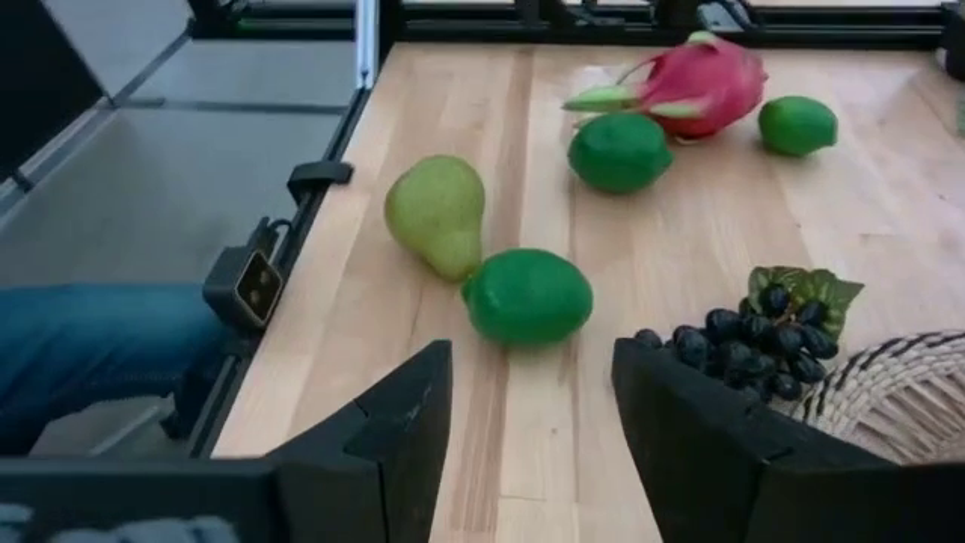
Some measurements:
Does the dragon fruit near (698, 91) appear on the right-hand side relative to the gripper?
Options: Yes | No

Yes

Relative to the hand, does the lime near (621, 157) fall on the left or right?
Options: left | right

right

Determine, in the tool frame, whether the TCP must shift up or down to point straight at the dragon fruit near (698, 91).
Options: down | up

up

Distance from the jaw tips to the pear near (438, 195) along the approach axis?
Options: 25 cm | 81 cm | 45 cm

25 cm

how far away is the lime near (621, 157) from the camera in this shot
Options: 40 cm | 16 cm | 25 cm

40 cm

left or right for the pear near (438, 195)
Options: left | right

left

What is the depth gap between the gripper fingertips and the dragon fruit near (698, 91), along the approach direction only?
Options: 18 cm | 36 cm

36 cm

